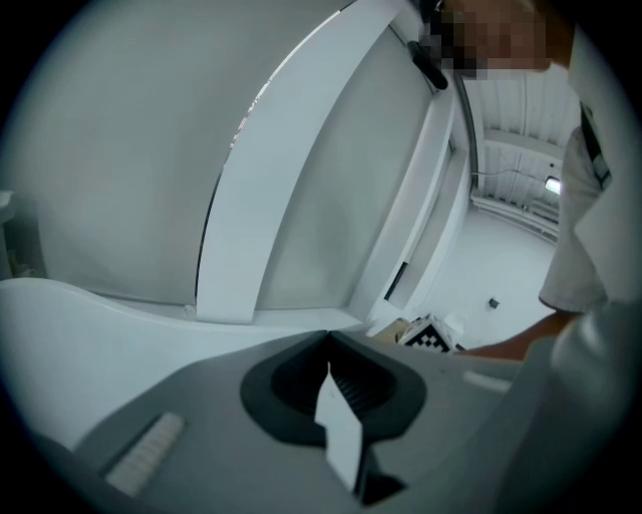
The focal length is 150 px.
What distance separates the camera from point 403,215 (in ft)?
3.365

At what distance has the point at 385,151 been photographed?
794 millimetres

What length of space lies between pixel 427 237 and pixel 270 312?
1.878 metres

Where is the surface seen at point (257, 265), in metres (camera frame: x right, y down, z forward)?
(-0.224, 0.024, 0.474)

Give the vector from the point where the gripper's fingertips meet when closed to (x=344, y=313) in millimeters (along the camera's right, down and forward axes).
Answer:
(150, 391, 1046)

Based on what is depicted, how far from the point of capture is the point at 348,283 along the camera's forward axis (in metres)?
1.136

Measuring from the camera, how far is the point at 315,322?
904 millimetres

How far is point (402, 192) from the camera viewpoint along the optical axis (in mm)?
1032

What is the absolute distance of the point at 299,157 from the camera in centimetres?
40.2

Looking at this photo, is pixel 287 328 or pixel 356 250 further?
pixel 356 250

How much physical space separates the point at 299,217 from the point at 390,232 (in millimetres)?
739

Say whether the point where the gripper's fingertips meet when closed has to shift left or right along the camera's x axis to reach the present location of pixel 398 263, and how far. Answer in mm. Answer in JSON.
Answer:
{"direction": "right", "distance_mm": 542}

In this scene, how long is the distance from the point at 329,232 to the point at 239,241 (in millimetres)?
506

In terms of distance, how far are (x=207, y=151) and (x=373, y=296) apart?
126.8 centimetres

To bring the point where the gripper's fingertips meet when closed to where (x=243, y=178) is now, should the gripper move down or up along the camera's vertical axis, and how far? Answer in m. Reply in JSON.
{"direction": "up", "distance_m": 0.266}

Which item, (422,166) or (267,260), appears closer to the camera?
(267,260)

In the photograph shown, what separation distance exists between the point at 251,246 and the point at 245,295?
18.6 centimetres

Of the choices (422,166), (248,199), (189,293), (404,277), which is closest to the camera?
(248,199)

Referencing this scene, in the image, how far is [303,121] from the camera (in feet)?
1.163

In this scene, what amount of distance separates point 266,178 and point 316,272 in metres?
0.610

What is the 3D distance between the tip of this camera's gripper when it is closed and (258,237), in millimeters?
409

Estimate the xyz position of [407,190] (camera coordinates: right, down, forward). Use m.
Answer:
(0.634, -0.522, 1.009)

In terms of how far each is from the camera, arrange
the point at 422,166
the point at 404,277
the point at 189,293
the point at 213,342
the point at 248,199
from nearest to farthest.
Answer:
1. the point at 248,199
2. the point at 213,342
3. the point at 189,293
4. the point at 422,166
5. the point at 404,277

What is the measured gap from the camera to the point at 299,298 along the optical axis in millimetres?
901

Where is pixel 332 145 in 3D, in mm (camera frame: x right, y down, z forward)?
(36, -528, 603)

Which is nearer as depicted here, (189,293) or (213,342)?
(213,342)

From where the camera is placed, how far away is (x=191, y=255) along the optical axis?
0.469m
